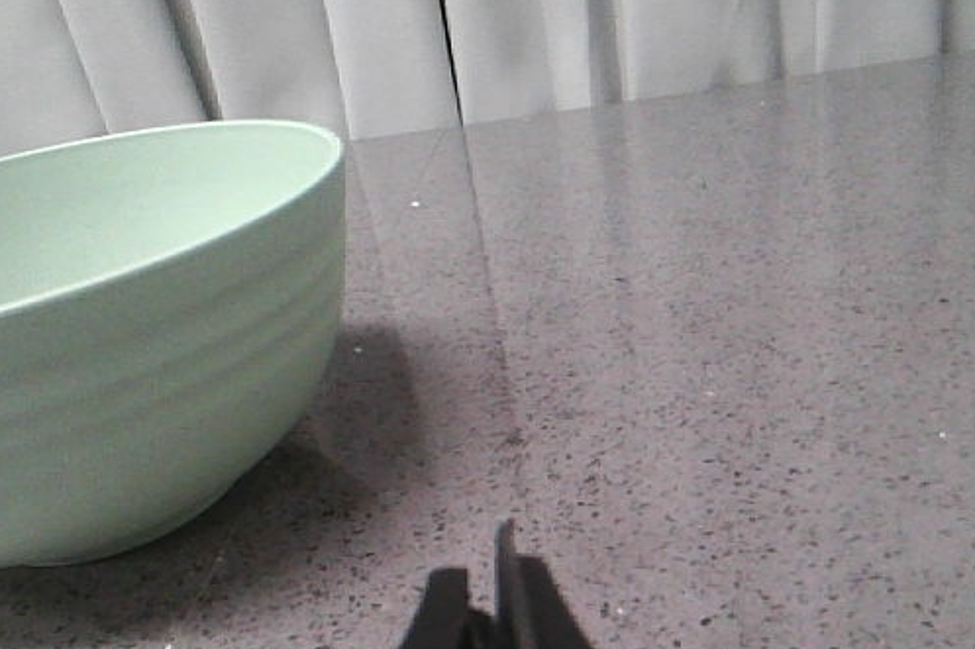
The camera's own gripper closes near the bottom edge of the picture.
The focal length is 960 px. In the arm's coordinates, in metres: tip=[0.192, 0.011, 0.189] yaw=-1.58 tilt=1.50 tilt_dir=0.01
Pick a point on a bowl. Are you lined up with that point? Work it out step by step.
Bowl: at (87, 359)
Spot straight below the gripper: below the picture
Offset right in the picture ≈ -0.090 m
Offset up in the picture ≈ 0.104 m
Picture right, in the arm's axes = (cos(yaw), sin(yaw)) = (cos(-1.58), sin(-1.58)) = (-0.009, -1.000)
Picture up, in the arm's axes = (-sin(yaw), cos(yaw)) = (1.000, -0.009)
Move = offset right × picture right + offset up × picture up = -0.090 × (-0.009, -1.000) + 0.104 × (1.000, -0.009) = (0.105, 0.089) m
New position = tip + move = (0.192, 0.011) + (0.105, 0.089) = (0.297, 0.100) m
Distance to move = √(0.105² + 0.089²) = 0.138 m
Lined up (within 0.02 m)? 0.138 ≥ 0.02, so no
